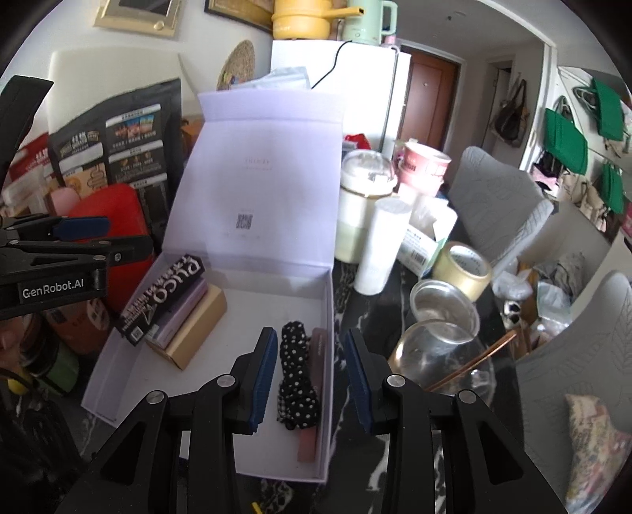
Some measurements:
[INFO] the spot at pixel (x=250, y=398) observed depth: 6.7cm
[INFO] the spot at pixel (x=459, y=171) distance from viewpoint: 63.9cm
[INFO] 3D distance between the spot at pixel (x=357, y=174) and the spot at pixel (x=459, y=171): 58.6cm
